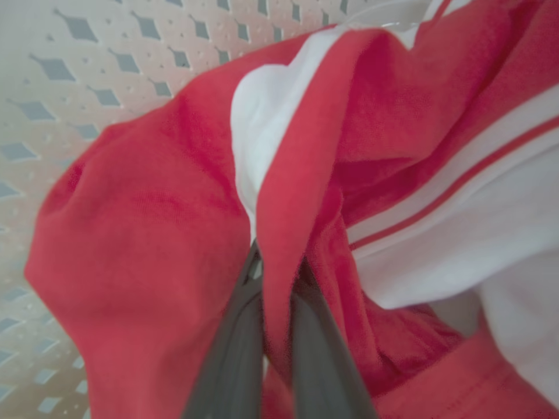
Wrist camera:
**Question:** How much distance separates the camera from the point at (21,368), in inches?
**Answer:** roughly 4.5 in

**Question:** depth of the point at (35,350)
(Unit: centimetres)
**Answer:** roughly 12.0 cm

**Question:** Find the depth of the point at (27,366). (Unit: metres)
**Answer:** roughly 0.117 m

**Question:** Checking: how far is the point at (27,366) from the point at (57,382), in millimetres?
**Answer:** roughly 17 mm

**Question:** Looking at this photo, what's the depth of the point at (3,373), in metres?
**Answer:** roughly 0.109 m

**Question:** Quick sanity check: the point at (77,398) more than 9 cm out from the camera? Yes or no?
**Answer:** yes

